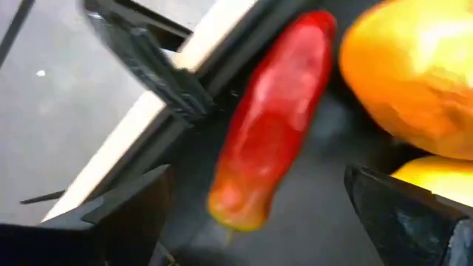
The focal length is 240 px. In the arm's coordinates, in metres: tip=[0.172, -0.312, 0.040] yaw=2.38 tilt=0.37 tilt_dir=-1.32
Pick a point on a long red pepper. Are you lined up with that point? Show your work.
Long red pepper: at (273, 117)
Going straight down, the gripper lands at: (272, 163)
Error right in the picture ≈ 0.000 m
Error up in the picture ≈ 0.023 m
Picture right, in the arm's axes = (cos(yaw), sin(yaw)) = (cos(2.38), sin(2.38)) = (-0.724, 0.690)
Picture up, in the arm's axes = (-sin(yaw), cos(yaw)) = (-0.690, -0.724)
Move = error right · picture right + error up · picture up = 0.000 · (-0.724, 0.690) + 0.023 · (-0.690, -0.724) = (-0.016, -0.017) m
Target = tip + move = (0.172, -0.312) + (-0.016, -0.017) = (0.156, -0.329) m
Distance to move = √((-0.016)² + (-0.017)²) = 0.023 m
Lined up (within 0.02 m)? 0.023 ≥ 0.02, so no
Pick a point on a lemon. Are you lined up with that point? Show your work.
Lemon: at (436, 177)
Going straight down, the gripper lands at: (272, 163)
Error right in the picture ≈ 0.071 m
Error up in the picture ≈ 0.001 m
Picture right, in the arm's axes = (cos(yaw), sin(yaw)) = (cos(2.38), sin(2.38)) = (-0.724, 0.690)
Picture up, in the arm's axes = (-sin(yaw), cos(yaw)) = (-0.690, -0.724)
Move = error right · picture right + error up · picture up = 0.071 · (-0.724, 0.690) + 0.001 · (-0.690, -0.724) = (-0.052, 0.048) m
Target = tip + move = (0.172, -0.312) + (-0.052, 0.048) = (0.120, -0.264) m
Distance to move = √((-0.052)² + 0.048²) = 0.071 m
Lined up (within 0.02 m)? 0.071 ≥ 0.02, so no
